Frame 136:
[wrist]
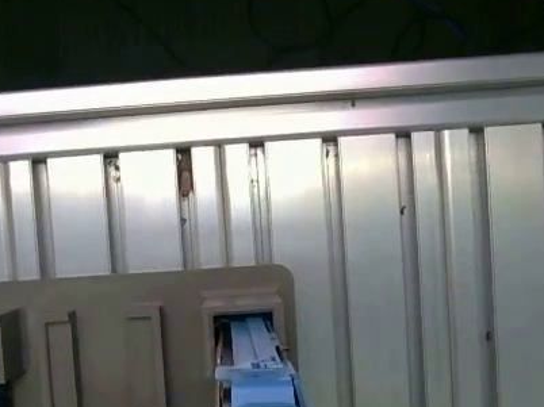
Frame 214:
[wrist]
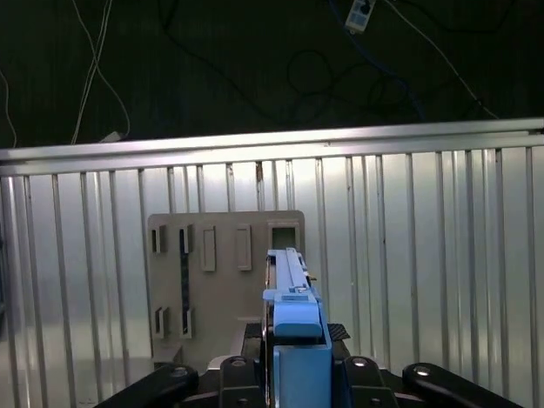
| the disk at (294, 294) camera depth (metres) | 0.144 |
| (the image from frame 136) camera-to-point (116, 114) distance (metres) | 0.293 |
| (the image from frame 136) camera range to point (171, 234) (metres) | 0.290 |
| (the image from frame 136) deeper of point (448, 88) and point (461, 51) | point (461, 51) |
